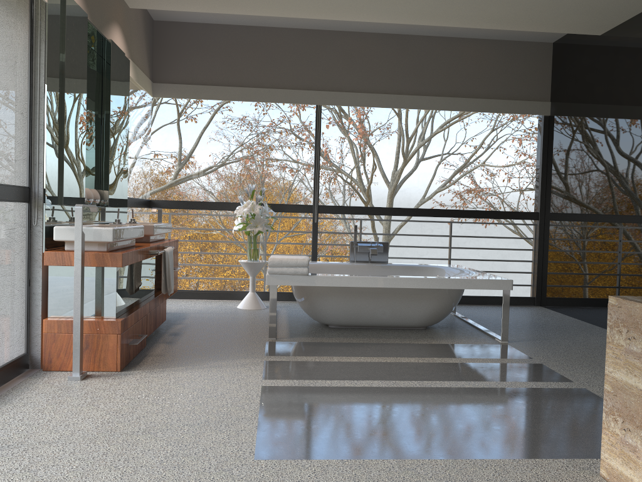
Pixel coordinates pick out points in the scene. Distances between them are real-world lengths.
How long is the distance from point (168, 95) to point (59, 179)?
275cm

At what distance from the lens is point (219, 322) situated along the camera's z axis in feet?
16.1

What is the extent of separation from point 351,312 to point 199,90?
303cm

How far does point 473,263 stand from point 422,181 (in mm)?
1398

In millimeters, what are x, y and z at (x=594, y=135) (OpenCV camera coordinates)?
(2660, -973, 5405)

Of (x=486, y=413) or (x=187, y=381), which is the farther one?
(x=187, y=381)

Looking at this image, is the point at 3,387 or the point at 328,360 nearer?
the point at 3,387

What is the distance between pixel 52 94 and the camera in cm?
336

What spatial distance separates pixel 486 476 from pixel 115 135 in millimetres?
3811

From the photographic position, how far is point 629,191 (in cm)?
485

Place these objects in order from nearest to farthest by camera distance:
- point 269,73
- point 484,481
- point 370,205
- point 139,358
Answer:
point 484,481 → point 139,358 → point 269,73 → point 370,205

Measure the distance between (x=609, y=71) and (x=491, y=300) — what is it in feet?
8.75

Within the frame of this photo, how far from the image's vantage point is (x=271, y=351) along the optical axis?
391cm

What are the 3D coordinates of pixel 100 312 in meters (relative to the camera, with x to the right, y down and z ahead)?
(-1.33, 0.46, 3.35)

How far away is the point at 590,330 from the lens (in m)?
5.06

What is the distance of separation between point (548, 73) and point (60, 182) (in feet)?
17.3

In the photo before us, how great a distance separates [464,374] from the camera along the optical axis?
11.4ft

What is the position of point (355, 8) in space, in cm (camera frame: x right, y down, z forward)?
(30, -198, 486)

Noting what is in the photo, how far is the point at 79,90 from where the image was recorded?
3742 millimetres

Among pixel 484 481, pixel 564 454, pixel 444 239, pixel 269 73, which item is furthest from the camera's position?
pixel 444 239

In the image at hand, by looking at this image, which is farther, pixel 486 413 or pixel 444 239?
pixel 444 239

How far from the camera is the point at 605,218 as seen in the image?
5.18 m

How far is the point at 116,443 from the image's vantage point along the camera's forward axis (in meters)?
2.30
